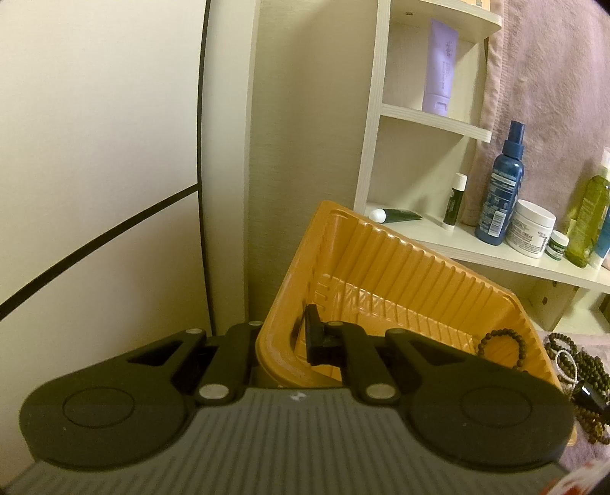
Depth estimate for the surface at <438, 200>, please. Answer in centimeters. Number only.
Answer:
34.4
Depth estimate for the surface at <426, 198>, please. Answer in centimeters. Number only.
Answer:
34.8
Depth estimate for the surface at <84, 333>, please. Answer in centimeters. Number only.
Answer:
19.6
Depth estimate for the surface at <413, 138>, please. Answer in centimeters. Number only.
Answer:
31.8
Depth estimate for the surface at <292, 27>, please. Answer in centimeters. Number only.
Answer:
29.2
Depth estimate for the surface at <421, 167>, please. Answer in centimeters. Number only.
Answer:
33.2
